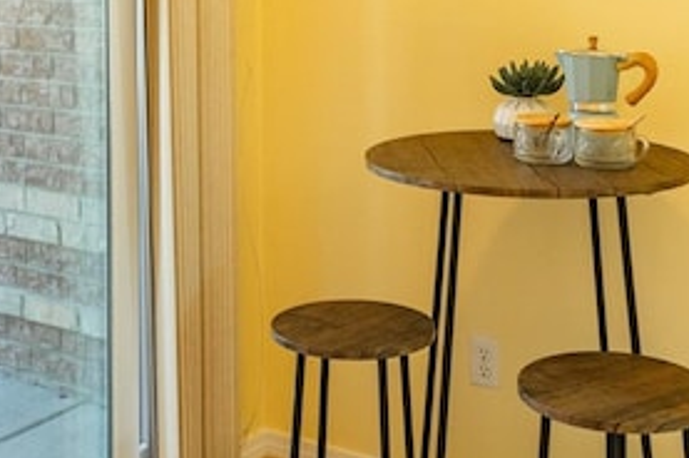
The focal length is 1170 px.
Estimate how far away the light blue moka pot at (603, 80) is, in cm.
219.3
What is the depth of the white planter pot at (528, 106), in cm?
234.3
